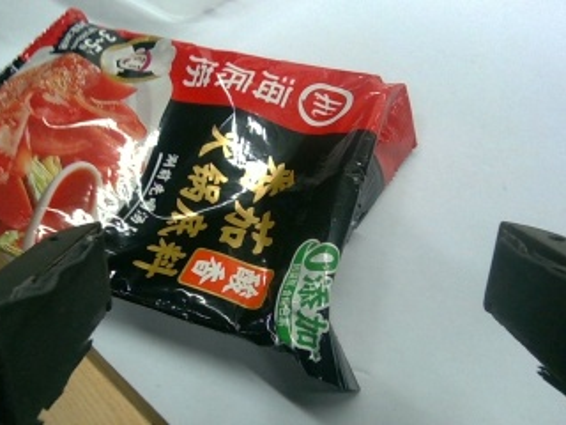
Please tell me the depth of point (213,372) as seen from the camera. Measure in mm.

156 mm

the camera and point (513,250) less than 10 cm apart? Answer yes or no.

Yes

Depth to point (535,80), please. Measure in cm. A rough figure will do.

26 cm

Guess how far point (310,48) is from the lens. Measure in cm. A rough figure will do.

26 cm

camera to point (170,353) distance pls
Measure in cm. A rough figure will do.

16 cm

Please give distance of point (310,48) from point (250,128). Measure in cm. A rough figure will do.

12 cm

